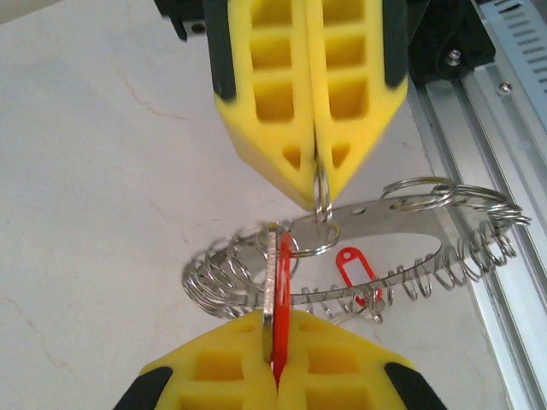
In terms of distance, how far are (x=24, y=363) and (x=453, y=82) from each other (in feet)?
1.554

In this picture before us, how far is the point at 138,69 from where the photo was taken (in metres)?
0.426

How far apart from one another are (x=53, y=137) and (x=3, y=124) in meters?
0.106

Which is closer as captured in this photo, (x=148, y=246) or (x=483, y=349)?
(x=483, y=349)

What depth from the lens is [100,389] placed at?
0.930ft

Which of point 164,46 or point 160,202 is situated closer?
point 160,202

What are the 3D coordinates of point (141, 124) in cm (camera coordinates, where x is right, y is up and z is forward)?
(-15.3, 9.3, 38.7)

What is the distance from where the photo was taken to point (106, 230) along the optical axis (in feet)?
1.129

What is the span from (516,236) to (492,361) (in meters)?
0.090

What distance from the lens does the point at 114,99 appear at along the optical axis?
16.41 inches

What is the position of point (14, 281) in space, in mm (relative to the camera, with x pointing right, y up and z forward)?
(-275, -82, 352)

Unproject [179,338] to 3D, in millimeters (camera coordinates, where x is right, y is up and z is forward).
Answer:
(-79, -113, 281)

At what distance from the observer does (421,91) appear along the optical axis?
30.6cm

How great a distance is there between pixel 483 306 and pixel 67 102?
1.675 ft

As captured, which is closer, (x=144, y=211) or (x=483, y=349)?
(x=483, y=349)

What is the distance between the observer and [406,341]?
0.237 meters

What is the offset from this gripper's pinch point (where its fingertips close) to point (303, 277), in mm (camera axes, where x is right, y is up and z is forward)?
(23, -24, 179)

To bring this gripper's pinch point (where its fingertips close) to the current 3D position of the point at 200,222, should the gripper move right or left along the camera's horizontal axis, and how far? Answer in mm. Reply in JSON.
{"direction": "left", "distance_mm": 71}

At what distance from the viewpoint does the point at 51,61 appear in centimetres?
48.6

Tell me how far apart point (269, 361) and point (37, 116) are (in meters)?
0.517

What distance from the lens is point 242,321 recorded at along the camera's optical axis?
0.083 m

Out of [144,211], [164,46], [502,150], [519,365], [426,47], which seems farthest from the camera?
[164,46]

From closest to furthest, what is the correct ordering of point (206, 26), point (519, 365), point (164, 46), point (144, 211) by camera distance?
point (206, 26), point (519, 365), point (144, 211), point (164, 46)

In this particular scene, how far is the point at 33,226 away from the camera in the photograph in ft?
1.227

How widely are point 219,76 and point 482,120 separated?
0.273m

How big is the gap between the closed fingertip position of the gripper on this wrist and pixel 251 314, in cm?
1.1

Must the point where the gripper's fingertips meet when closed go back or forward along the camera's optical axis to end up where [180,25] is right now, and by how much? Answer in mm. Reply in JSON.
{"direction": "forward", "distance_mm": 33}
